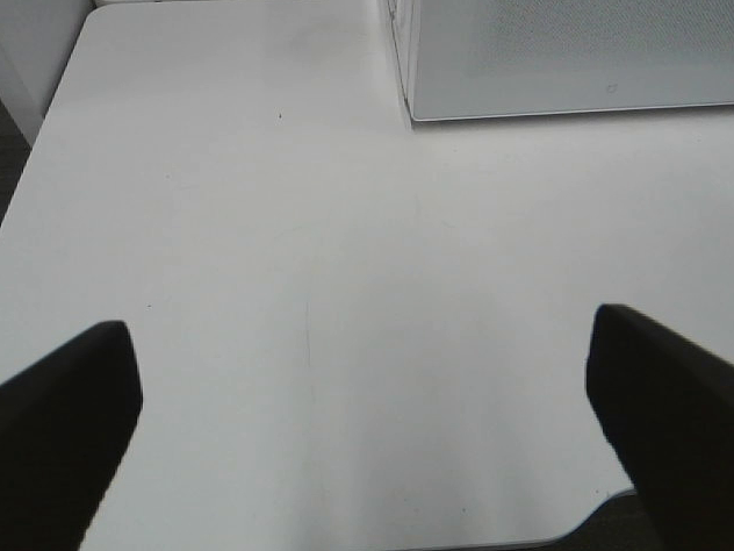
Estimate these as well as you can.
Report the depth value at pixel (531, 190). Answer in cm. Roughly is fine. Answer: About 48 cm from the camera.
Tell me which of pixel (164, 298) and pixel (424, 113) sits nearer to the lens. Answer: Pixel (164, 298) is closer.
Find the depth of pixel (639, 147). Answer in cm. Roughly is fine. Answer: 51 cm.
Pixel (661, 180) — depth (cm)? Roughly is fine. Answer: Estimated at 49 cm.
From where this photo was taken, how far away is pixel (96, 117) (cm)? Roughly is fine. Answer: Depth: 55 cm.
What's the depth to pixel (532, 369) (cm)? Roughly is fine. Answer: About 39 cm.
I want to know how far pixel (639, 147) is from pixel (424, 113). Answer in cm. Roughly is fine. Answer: They're about 19 cm apart.
